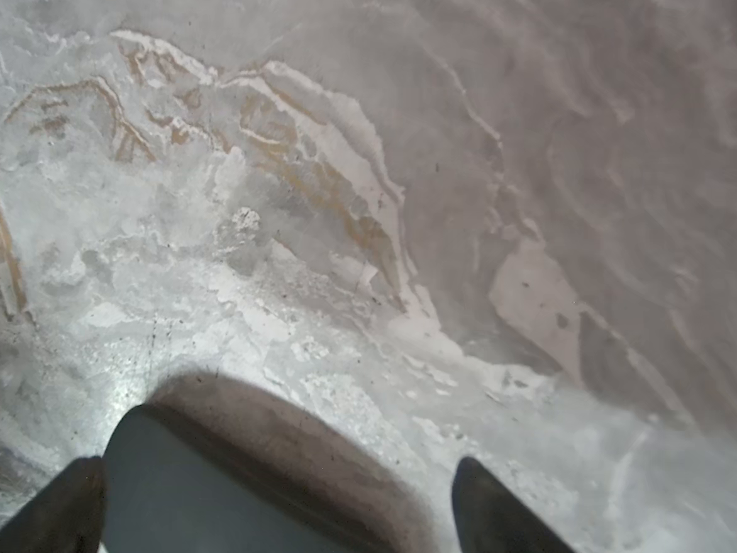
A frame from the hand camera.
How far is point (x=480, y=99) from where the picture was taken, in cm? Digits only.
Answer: 12.7
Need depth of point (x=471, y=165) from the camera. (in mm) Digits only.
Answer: 130
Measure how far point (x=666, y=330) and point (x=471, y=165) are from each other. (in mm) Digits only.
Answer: 66
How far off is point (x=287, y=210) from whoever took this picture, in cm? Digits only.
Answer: 13.3
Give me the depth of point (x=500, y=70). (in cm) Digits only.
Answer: 12.5
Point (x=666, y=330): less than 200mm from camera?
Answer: yes
